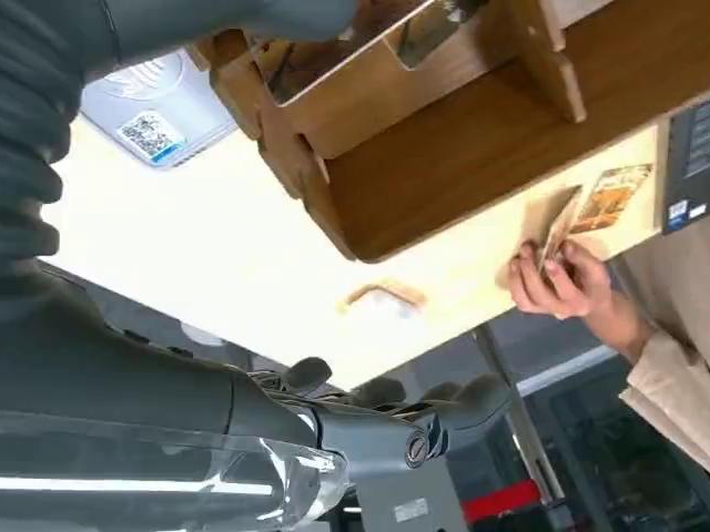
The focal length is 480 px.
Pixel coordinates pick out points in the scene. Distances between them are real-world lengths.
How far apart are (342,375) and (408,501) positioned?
1.620 ft

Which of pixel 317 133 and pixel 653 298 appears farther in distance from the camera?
pixel 653 298

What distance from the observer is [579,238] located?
19.19 inches

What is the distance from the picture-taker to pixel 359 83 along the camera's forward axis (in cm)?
20.2

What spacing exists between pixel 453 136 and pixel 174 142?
5.61 inches

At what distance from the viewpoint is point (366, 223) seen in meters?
0.198

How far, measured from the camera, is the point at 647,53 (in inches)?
6.96

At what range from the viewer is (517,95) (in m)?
0.196

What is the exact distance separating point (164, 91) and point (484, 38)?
0.145m

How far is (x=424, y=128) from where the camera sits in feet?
0.692

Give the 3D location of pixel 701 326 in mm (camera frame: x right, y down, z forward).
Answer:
(492, 86, 649)

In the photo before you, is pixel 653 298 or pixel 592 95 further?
pixel 653 298

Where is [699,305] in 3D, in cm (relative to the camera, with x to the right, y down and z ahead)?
(49.3, 5.6, 65.5)

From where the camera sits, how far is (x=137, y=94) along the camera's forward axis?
0.733 feet

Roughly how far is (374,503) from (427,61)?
96.7 cm

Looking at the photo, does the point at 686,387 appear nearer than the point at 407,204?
No

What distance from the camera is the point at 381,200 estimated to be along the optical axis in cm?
20.0

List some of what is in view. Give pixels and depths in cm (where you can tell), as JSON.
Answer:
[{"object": "box", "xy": [408, 133], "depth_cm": 21.3}, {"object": "cards", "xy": [597, 202]}, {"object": "white sensor", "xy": [159, 111], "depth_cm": 23.4}]
